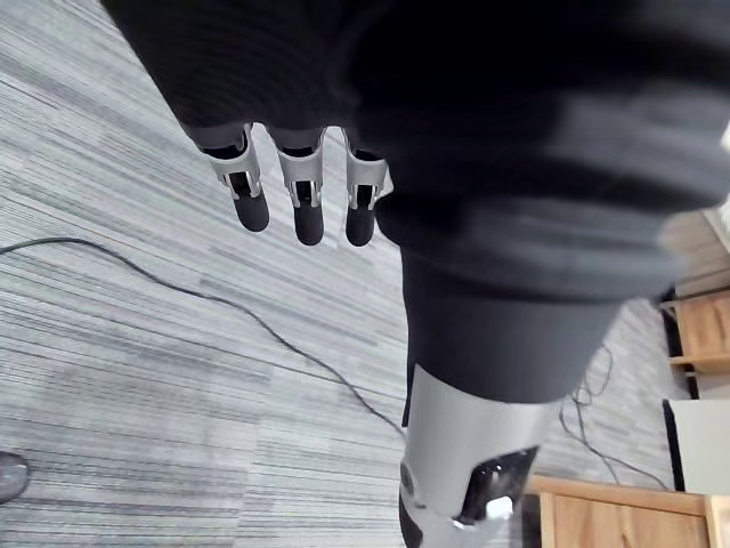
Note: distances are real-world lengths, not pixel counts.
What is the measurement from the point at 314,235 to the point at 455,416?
140mm

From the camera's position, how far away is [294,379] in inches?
28.27

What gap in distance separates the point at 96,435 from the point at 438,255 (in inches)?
25.87

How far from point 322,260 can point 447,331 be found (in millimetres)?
775

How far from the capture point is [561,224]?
0.055m

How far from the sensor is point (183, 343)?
60.7 centimetres

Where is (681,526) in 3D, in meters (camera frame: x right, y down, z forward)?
(0.665, 0.525, 0.727)

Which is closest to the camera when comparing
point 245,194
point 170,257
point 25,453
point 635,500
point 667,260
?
point 667,260

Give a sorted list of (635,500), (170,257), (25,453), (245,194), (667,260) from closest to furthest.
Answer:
1. (667,260)
2. (245,194)
3. (25,453)
4. (170,257)
5. (635,500)

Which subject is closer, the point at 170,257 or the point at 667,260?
the point at 667,260

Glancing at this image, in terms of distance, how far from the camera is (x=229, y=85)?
67 millimetres

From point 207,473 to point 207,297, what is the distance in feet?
0.998

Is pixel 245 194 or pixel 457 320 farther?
pixel 245 194

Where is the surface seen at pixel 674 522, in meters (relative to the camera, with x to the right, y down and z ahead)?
(0.659, 0.521, 0.739)

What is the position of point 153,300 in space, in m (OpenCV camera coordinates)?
(-0.381, 0.029, 0.595)

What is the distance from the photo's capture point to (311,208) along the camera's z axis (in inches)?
6.39

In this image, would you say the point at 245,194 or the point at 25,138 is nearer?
the point at 245,194

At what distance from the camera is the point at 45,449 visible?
47.1cm

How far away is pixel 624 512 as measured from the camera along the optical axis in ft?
2.661

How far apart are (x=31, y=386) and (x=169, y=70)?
63.2cm

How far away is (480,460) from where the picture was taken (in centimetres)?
7.3

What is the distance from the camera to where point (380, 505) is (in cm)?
77.7

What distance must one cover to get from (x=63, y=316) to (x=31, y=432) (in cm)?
16.3
